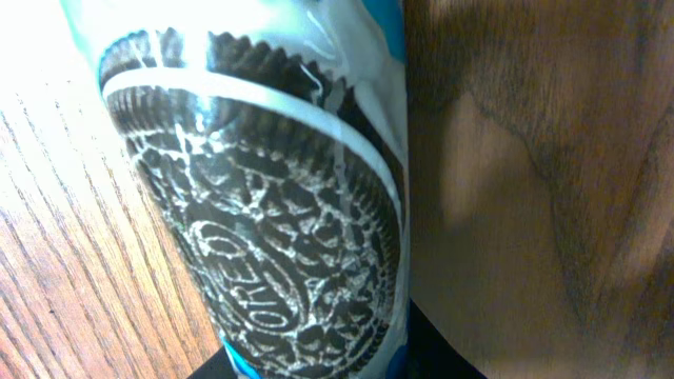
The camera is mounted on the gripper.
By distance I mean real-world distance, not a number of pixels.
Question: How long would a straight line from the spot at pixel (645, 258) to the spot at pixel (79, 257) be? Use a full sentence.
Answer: The vector from the spot at pixel (645, 258) to the spot at pixel (79, 257) has a length of 16 cm.

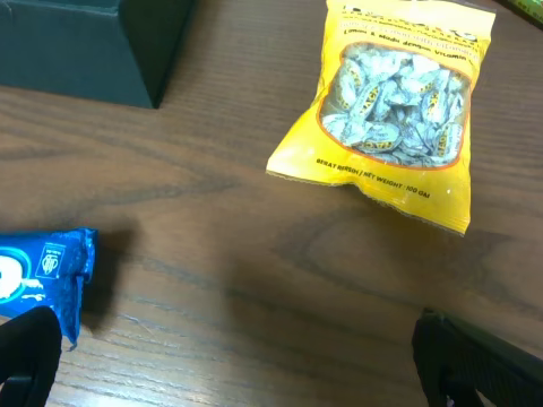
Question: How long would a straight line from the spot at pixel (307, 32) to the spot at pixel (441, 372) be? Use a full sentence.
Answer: The vector from the spot at pixel (307, 32) to the spot at pixel (441, 372) has a length of 25 cm.

